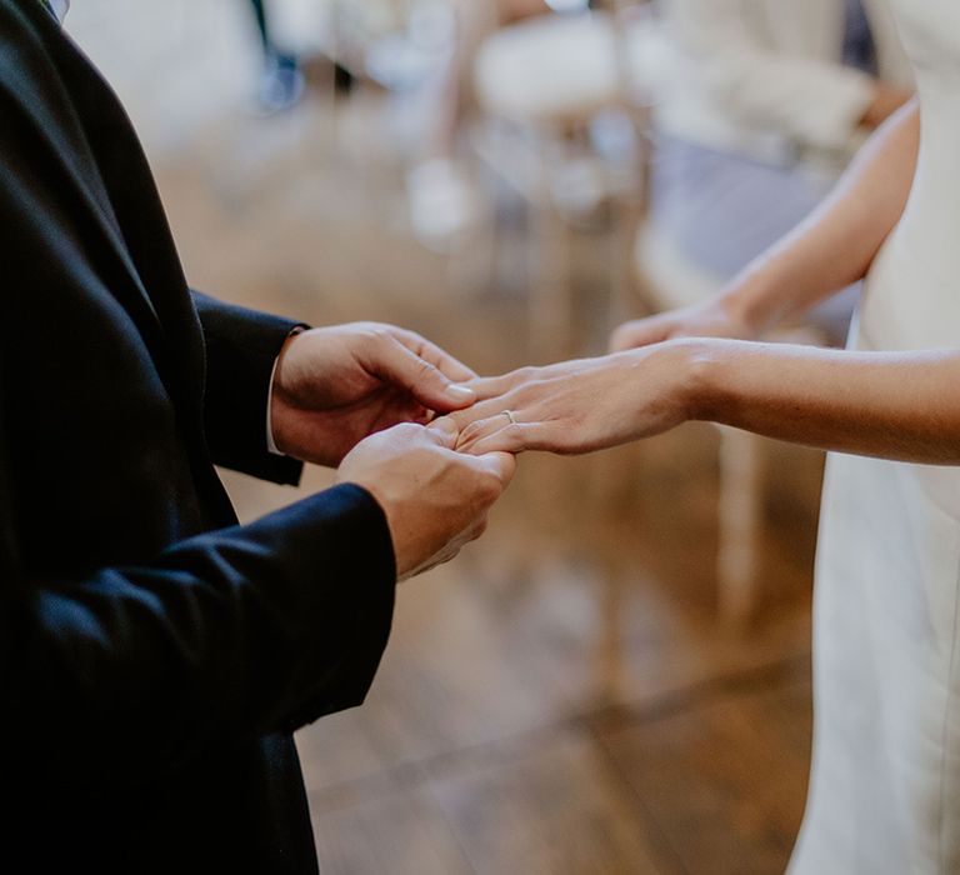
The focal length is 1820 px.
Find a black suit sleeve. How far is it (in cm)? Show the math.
Location: (241, 388)
Edges: (231, 305), (254, 475)
Apparent size = √((254 - 231)² + (475 - 305)²) = 172 px
Physical size ≈ 10.5 cm
Distance = focal length · physical size / apparent size = 1820 · 10.5 / 172 = 111.1 cm
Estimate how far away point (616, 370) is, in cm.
108.9
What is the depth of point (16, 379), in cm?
87.1
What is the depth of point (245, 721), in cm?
88.8
